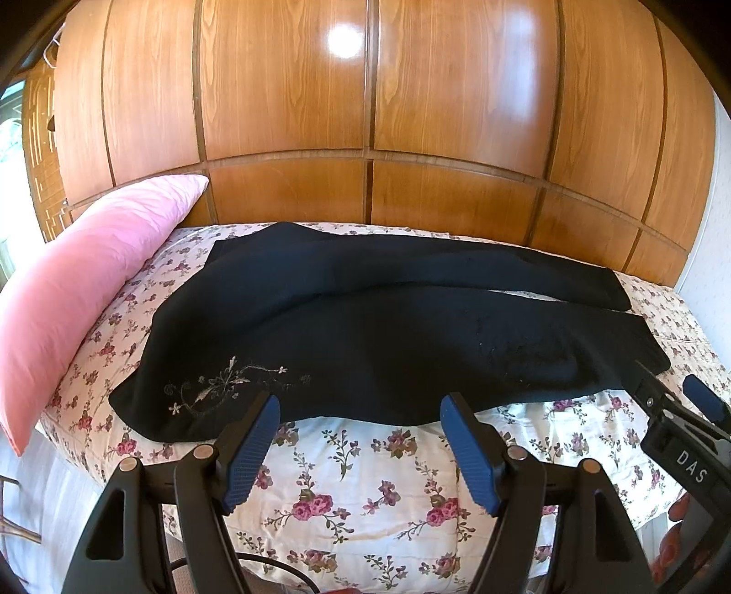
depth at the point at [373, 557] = 0.16m
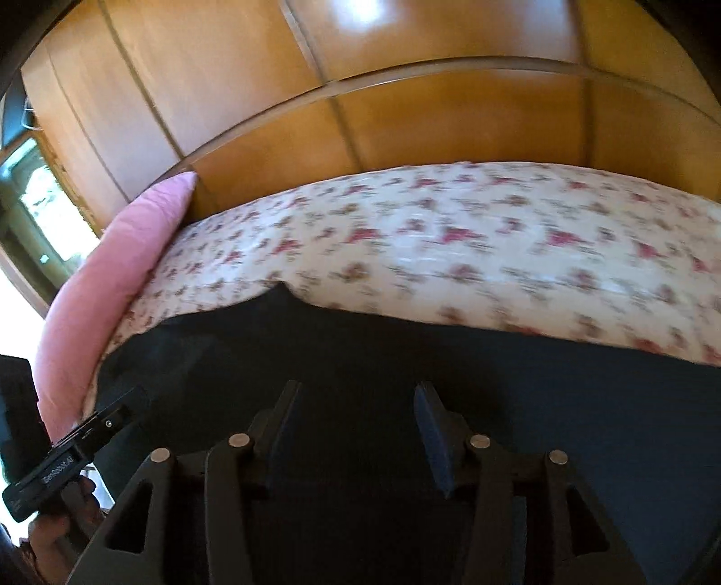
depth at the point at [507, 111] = 0.28m
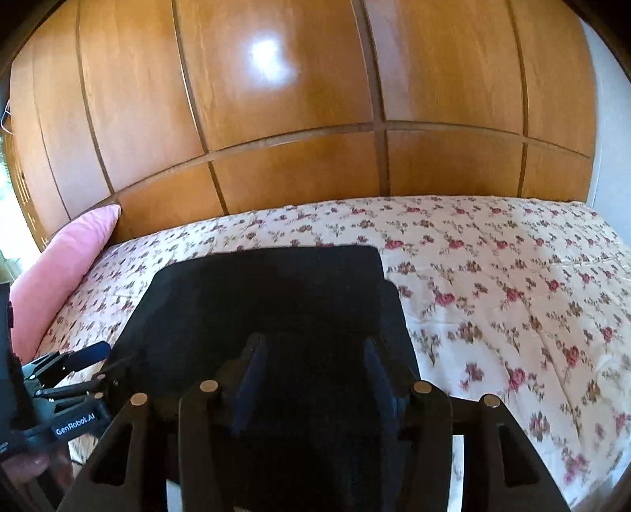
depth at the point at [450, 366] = 0.18m
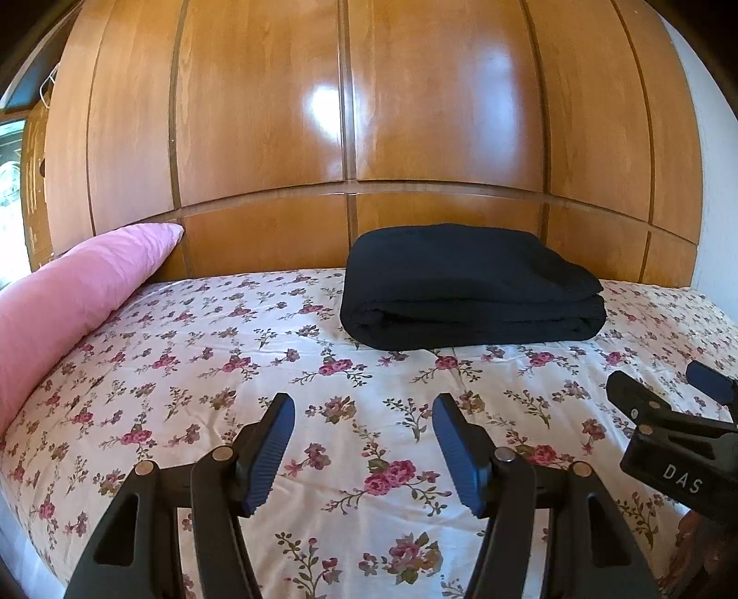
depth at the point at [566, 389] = 0.18m
